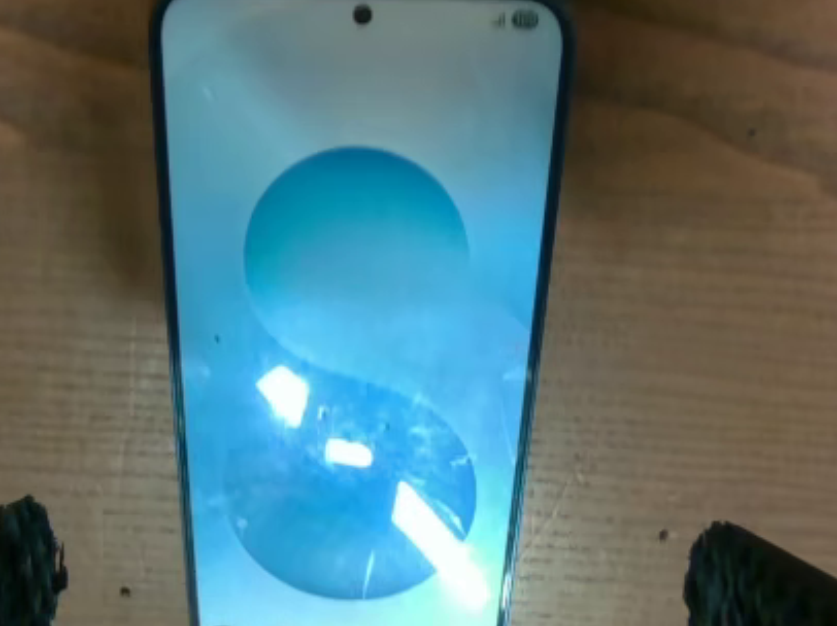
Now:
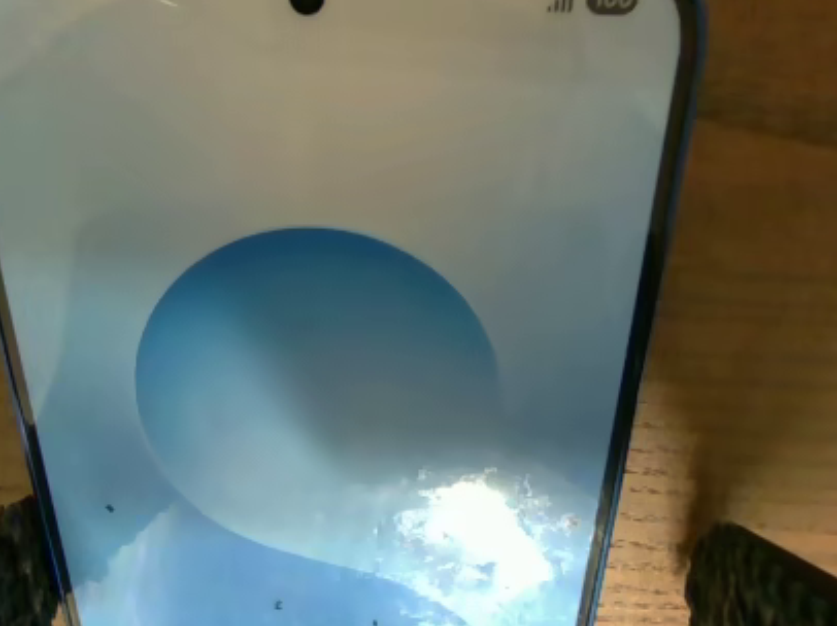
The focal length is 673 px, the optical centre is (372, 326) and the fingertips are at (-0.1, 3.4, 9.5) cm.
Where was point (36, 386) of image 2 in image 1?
[181, 249]
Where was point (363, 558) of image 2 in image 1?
[381, 376]
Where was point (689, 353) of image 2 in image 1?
[585, 241]
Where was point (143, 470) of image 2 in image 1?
[241, 309]
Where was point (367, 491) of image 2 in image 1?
[384, 327]
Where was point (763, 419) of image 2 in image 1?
[633, 286]
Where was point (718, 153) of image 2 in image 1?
[592, 114]
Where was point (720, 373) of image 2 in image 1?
[605, 254]
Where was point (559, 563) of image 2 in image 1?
[508, 382]
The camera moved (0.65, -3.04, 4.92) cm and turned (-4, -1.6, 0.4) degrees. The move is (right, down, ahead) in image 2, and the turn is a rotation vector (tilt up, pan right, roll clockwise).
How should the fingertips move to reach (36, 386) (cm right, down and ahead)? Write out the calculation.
In image 1: (181, 249)
Lens distortion: small
Corrected for the turn = (181, 249) rotated by (4, 1.6, -0.4) degrees = (199, 203)
Disparity in y = 203 − 386 = -183 px
Pixels from centre = 203 − 326 = -123 px
Depth = (focal length × move down − pixels from centre × move ahead) / disparity = (673 × (-3.04) − (-123) × 4.92) / (-183) = (-2045.92 − (-605.16)) / (-183) = -1440.76 / (-183) = 7.9 cm
Right of the camera = (x − centre x) × depth / focal length = (36 − 372) × 7.9 / 673 = -3.9 cm
Down from the camera = (y − centre y) × depth / focal length = (386 − 326) × 7.9 / 673 = 0.7 cm
From the fingertips = (right, down, depth) − fingertips = (-3.9, 0.7, 7.9) − (-0.1, 3.4, 9.5) = (-3.8, -2.7, -1.6) cm
Is that point where the fingertips would close? no
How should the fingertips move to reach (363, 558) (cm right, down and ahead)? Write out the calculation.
In image 1: (381, 376)
Lens distortion: small
Corrected for the turn = (381, 376) rotated by (4, 1.6, -0.4) degrees = (400, 329)
Disparity in y = 329 − 558 = -229 px
Pixels from centre = 329 − 326 = 3 px
Depth = (focal length × move down − pixels from centre × move ahead) / disparity = (673 × (-3.04) − 3 × 4.92) / (-229) = (-2045.92 − 14.76) / (-229) = -2060.68 / (-229) = 9.0 cm
Right of the camera = (x − centre x) × depth / focal length = (363 − 372) × 9.0 / 673 = -0.1 cm
Down from the camera = (y − centre y) × depth / focal length = (558 − 326) × 9.0 / 673 = 3.1 cm
From the fingertips = (right, down, depth) − fingertips = (-0.1, 3.1, 9.0) − (-0.1, 3.4, 9.5) = (0.0, -0.3, -0.5) cm
Is that point where the fingertips would close? yes
